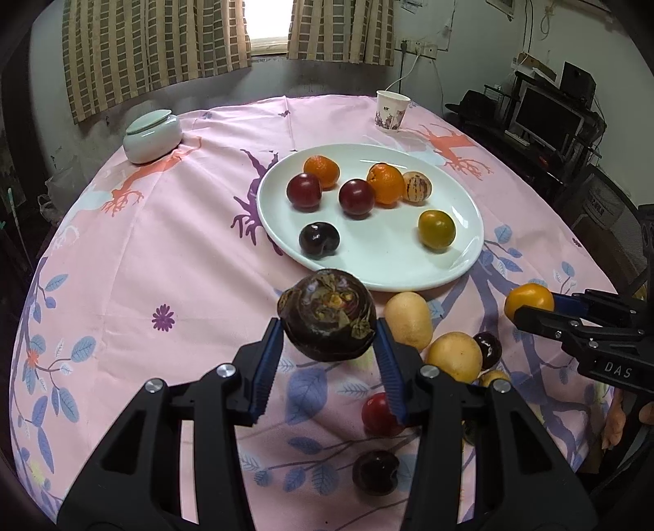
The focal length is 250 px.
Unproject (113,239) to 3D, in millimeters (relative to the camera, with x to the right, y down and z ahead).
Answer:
(-283, -26, 243)

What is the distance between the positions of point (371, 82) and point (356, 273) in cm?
117.6

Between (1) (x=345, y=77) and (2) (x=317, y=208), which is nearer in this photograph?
(2) (x=317, y=208)

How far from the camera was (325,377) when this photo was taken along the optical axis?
16.7cm

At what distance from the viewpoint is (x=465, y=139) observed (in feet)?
1.517

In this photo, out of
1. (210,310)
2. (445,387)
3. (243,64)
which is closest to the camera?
(445,387)

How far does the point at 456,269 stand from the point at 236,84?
114.5 cm

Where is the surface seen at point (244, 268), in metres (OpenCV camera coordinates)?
(-0.076, 0.009, 0.223)

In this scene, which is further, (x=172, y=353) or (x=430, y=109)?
(x=430, y=109)

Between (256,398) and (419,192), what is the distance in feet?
0.898

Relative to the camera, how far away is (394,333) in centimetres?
16.8

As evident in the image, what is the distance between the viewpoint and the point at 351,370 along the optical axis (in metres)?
0.170

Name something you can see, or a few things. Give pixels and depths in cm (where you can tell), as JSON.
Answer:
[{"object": "lidded celadon jar", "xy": [152, 137], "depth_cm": 35.6}, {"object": "white plate", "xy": [458, 262]}, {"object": "dark purple mangosteen", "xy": [327, 315], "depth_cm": 10.3}, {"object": "paper cup", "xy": [391, 111], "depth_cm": 43.1}]

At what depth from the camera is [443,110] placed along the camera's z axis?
1.148 metres

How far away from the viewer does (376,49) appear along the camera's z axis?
0.767 metres

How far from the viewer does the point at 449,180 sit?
0.988 feet

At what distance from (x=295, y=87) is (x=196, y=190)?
0.941 metres

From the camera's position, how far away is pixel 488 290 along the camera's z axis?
0.723ft
